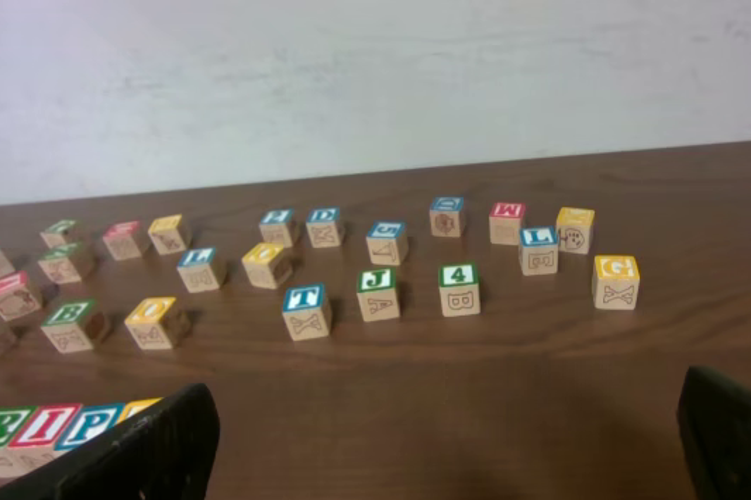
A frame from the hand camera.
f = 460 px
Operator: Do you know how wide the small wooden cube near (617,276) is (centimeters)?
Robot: Somewhere near 3.3 centimeters.
